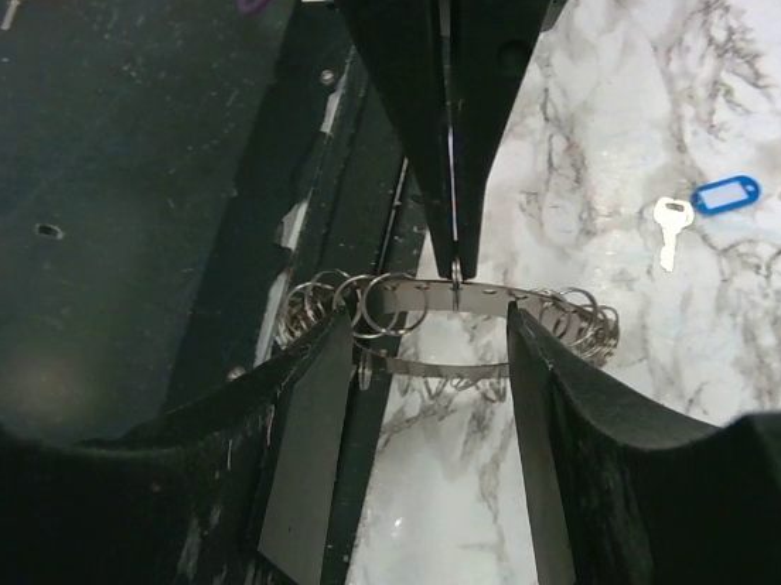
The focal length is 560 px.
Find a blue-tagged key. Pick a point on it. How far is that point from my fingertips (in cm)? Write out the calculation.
Where the fingertips would meet: at (428, 322), depth ~ 14.9 cm
Blue-tagged key: at (735, 192), depth ~ 38.8 cm
Forward = object depth - fingertip depth = 38.8 - 14.9 = 23.9 cm
Right of the fingertips ~ 20.6 cm
Down from the fingertips ~ -5.9 cm
Straight-line distance = sqrt(forward**2 + right**2 + down**2) = sqrt(23.9**2 + 20.6**2 + (-5.9)**2) = 32.1 cm
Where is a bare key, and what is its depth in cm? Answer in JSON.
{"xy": [675, 216], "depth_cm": 38.9}
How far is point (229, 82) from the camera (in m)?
0.454
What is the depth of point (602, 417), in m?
0.078
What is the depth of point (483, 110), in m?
0.133
